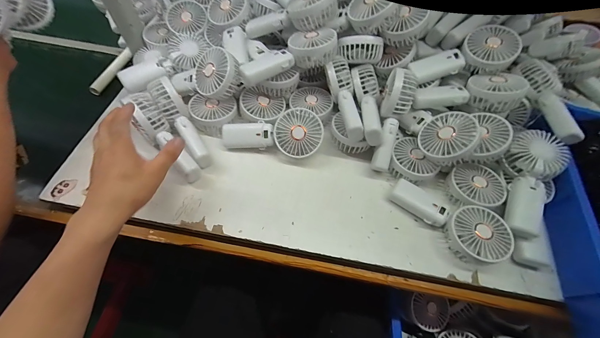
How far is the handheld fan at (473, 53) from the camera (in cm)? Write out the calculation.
Edges: (418, 83), (516, 32)
Real span ≈ 20.5 cm
Apparent span = √((516 - 418)² + (83 - 32)²) = 110 px
Focal length ≈ 250 px
Depth = focal length × real span / apparent span = 250 × 20.5 / 110 = 46.6 cm
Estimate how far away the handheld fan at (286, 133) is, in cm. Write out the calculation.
Edges: (224, 124), (323, 138)
Real span ≈ 18.0 cm
Apparent span = √((323 - 224)² + (138 - 124)²) = 100 px
Depth = focal length × real span / apparent span = 250 × 18.0 / 100 = 45.0 cm
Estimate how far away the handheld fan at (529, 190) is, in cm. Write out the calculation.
Edges: (554, 135), (513, 233)
Real span ≈ 17.0 cm
Apparent span = √((554 - 513)² + (233 - 135)²) = 106 px
Depth = focal length × real span / apparent span = 250 × 17.0 / 106 = 40.1 cm
